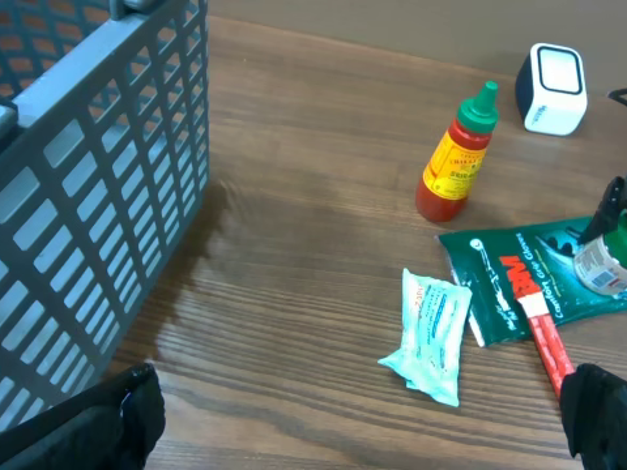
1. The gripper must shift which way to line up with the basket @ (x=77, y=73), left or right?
left
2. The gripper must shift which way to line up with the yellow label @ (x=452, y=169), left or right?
right
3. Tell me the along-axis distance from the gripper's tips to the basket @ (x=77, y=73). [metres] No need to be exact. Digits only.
0.13
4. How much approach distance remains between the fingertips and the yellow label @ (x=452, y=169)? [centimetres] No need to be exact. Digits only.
38
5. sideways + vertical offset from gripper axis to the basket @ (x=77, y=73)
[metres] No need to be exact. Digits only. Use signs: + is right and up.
(-0.13, 0.05)
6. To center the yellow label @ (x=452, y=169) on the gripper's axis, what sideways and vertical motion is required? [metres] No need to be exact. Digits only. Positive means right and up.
(0.09, -0.07)
